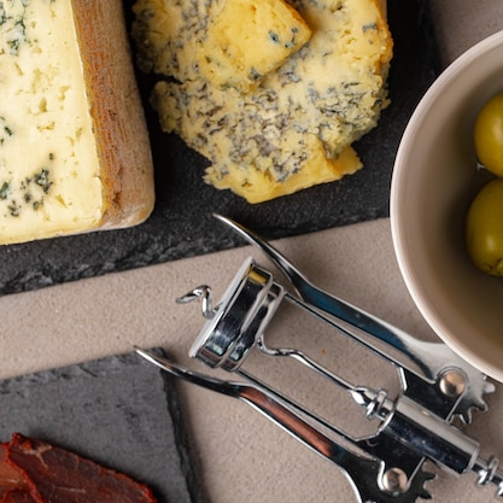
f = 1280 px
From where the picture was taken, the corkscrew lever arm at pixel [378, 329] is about 36 cm away.
